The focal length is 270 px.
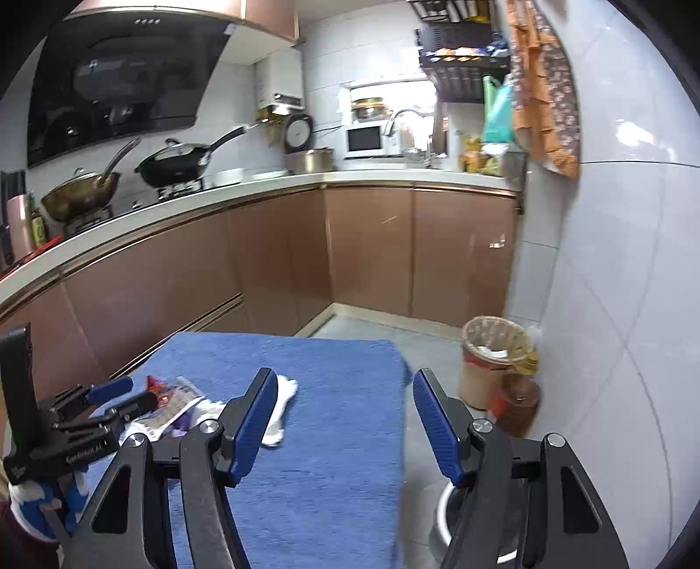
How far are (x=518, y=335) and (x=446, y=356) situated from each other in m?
0.395

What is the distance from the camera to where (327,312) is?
1.516 metres

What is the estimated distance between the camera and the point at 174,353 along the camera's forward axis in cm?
55.6

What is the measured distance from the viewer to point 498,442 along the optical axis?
62 mm

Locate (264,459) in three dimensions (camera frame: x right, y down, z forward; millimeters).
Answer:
(-115, 222, 327)

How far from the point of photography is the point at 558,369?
55.9 centimetres

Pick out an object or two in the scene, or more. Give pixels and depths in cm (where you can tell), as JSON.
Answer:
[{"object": "lined waste basket", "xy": [490, 359], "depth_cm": 75.6}, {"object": "wrappers", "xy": [175, 403], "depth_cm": 35.4}, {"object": "round white bin", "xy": [442, 517], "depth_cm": 36.8}, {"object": "white tissue", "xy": [280, 412]}, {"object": "oil bottle", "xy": [519, 403], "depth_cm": 64.1}]

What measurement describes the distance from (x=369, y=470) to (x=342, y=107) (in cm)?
196.4

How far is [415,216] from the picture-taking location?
110.9 cm

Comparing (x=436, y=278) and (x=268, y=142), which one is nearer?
(x=436, y=278)

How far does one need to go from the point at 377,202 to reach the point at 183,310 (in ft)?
3.020

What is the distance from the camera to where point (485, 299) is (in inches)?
43.93

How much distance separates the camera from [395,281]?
1.302m

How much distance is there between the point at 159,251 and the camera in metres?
0.614

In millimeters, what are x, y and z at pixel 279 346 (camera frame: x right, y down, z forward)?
(-143, 91, 566)

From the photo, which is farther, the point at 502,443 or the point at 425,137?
the point at 425,137

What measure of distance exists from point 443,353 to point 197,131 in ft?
5.624

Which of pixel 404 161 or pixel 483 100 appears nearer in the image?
pixel 483 100
